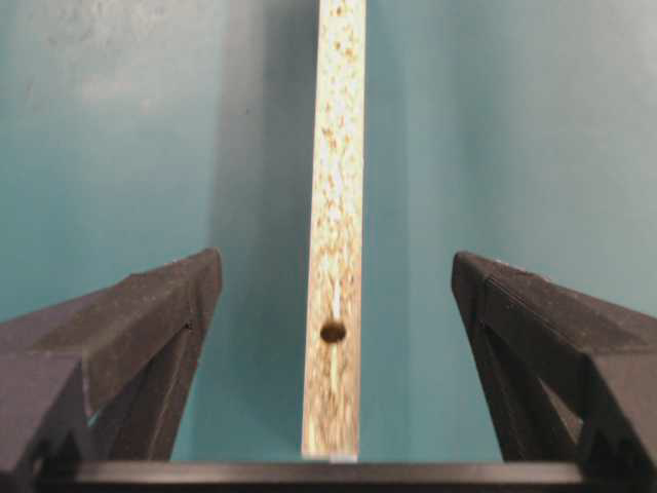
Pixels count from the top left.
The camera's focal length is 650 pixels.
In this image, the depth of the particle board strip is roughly 17 centimetres.
